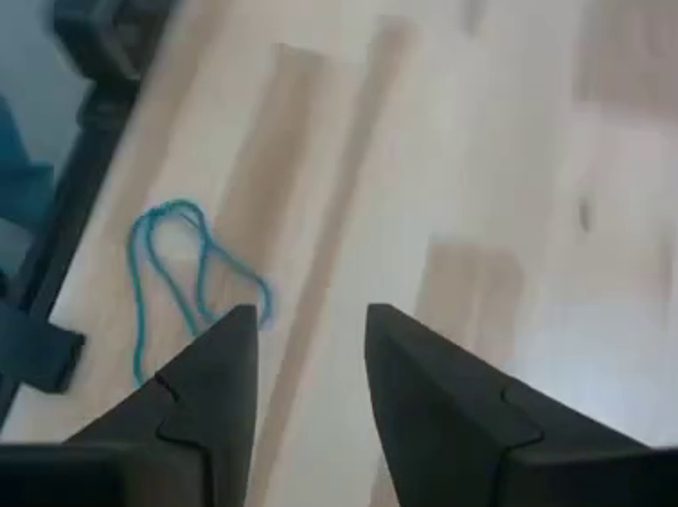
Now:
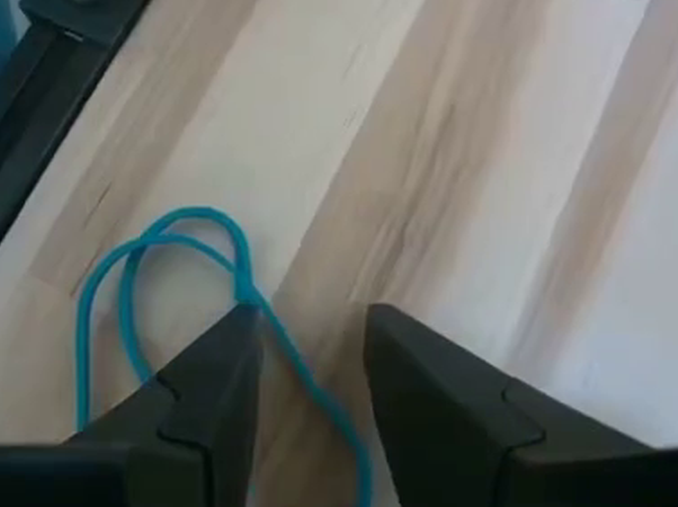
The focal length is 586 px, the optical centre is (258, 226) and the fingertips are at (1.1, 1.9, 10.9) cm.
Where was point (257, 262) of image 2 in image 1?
[206, 220]
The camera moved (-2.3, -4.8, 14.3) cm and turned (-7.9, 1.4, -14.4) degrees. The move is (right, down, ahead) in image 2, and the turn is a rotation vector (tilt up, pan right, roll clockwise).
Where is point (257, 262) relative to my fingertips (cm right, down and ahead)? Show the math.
In image 1: (206, 220)
Lens distortion: small
With the camera's turn undone = (206, 220) rotated by (7.9, -1.4, 14.4) degrees = (204, 124)
Shift in y = 124 - 262 = -138 px
Pixels from centre = 124 - 226 = -102 px
Depth = (focal length * move down - pixels from centre * move ahead) / shift = (586 * (-4.8) - (-102) * 14.3) / (-138) = (-2812.8 - (-1458.6)) / (-138) = -1354.2 / (-138) = 9.8 cm
Right of the camera = (x - centre x) * depth / focal length = (257 - 258) * 9.8 / 586 = 0.0 cm
Down from the camera = (y - centre y) * depth / focal length = (262 - 226) * 9.8 / 586 = 0.6 cm
Offset = (right, down, depth) - fingertips = (0.0, 0.6, 9.8) - (1.1, 1.9, 10.9) = (-1.1, -1.3, -1.1) cm
Would the fingertips close on that exact spot? maybe
